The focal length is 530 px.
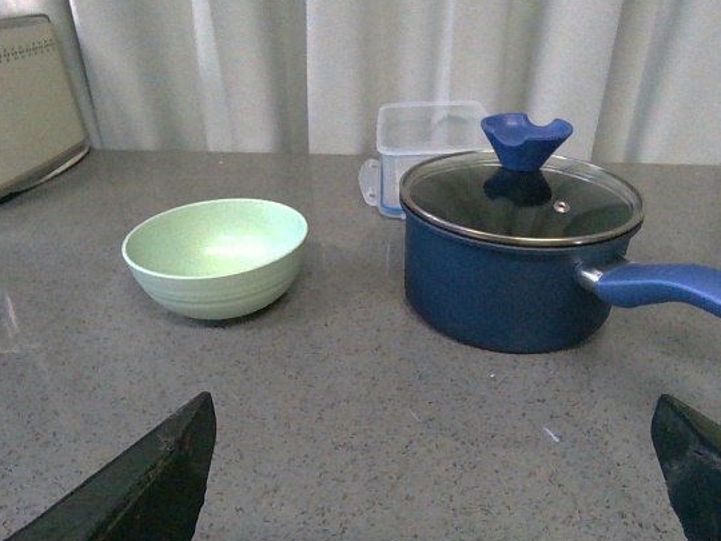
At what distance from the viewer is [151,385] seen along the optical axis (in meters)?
0.34

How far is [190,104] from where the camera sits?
30.40 inches

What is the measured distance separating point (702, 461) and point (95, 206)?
644 millimetres

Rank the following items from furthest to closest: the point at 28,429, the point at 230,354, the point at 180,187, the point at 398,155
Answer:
the point at 180,187 > the point at 398,155 > the point at 230,354 > the point at 28,429

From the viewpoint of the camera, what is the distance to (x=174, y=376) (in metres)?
0.35

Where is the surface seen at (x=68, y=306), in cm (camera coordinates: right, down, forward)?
(-23.1, 2.9, 42.6)

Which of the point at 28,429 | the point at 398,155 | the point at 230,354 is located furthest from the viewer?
the point at 398,155

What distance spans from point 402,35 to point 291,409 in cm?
54.3

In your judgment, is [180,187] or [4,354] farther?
[180,187]

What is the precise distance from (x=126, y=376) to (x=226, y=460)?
4.23 inches

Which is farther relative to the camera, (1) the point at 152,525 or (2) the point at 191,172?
(2) the point at 191,172

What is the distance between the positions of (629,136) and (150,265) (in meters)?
0.65

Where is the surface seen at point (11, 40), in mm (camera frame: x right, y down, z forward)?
(-399, -262, 626)

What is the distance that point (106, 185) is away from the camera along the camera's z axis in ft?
2.20

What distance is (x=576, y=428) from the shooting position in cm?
29.6

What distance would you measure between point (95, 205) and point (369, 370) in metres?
0.43

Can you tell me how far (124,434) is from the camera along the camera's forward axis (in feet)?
1.00

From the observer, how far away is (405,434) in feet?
0.97

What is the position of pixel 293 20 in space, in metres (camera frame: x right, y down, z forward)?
(-0.088, -0.327, 0.707)

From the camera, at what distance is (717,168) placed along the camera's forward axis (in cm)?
69.2

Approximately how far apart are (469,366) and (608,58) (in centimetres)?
51.1

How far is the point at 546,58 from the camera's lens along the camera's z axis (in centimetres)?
67.2
